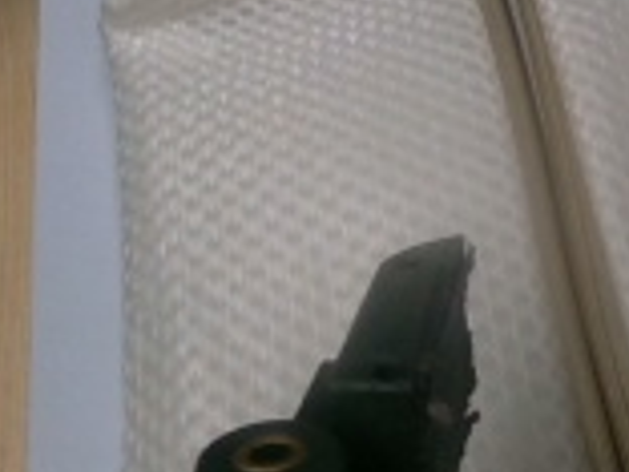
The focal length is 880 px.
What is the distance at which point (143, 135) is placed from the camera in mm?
179

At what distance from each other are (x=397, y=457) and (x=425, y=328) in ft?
0.044

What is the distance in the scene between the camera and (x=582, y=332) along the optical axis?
0.452ft

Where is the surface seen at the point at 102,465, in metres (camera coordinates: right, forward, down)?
(-0.033, 0.152, 0.038)

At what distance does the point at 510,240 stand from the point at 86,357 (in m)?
0.075

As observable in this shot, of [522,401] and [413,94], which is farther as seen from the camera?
[413,94]

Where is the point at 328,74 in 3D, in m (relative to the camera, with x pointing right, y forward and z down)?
(0.004, 0.175, -0.031)

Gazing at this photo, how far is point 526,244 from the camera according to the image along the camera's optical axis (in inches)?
5.81

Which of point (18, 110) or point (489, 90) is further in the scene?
point (18, 110)

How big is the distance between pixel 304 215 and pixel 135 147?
38 millimetres

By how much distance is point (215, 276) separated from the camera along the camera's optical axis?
0.160 metres

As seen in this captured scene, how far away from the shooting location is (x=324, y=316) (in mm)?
151

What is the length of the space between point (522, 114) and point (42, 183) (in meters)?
0.091

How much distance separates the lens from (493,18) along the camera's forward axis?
17.1 centimetres

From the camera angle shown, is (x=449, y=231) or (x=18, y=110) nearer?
(x=449, y=231)

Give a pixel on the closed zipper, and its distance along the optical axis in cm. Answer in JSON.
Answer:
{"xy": [550, 231], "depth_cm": 14.8}

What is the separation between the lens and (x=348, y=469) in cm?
7.1

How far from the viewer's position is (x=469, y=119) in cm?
16.2
